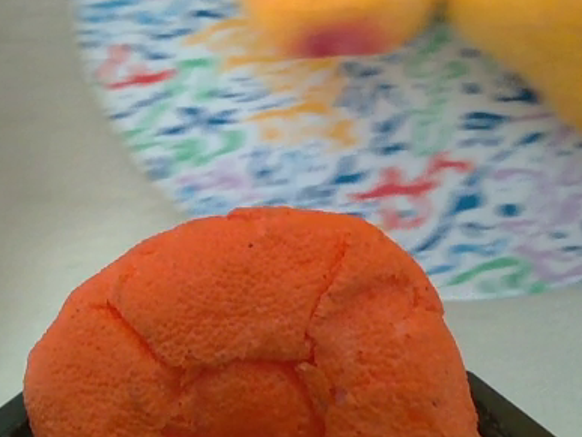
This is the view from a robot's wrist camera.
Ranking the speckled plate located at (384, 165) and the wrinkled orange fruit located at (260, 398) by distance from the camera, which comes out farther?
the speckled plate
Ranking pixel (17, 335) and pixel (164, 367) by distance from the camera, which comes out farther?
pixel (17, 335)
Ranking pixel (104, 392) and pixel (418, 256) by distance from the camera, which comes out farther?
pixel (418, 256)
